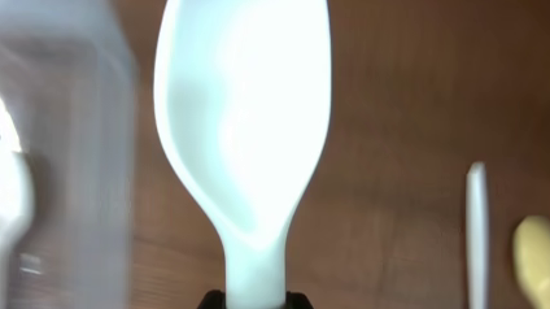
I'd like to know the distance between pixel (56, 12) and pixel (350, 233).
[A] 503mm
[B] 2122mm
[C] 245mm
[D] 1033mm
[C]
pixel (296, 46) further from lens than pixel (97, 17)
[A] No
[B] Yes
[A]
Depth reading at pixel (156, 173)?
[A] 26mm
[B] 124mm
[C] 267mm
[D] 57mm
[C]
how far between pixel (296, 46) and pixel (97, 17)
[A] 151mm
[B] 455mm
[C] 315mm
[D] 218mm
[D]
